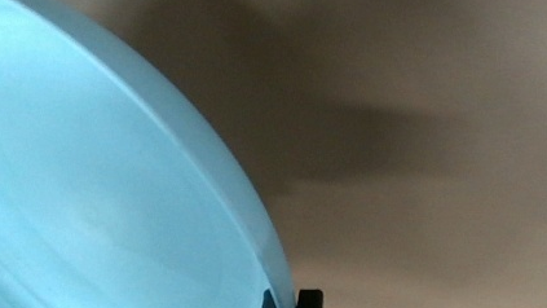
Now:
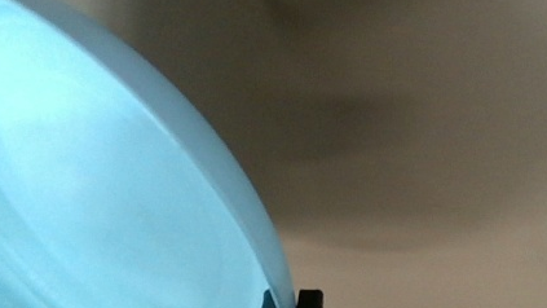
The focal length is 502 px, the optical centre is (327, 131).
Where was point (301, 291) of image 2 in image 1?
on the gripper
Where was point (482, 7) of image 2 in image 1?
hidden
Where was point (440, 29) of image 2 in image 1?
hidden
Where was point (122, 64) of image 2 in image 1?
moved
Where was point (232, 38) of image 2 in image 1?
out of view
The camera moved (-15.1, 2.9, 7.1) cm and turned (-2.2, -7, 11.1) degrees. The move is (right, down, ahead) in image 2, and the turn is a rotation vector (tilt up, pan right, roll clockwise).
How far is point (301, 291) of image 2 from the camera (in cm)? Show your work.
Match in image 1: it moves with the camera, so can't triangulate
Depth ≈ 15.5 cm
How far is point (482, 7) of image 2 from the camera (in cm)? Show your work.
Match in image 1: hidden, so can't triangulate
Depth ≈ 18.7 cm
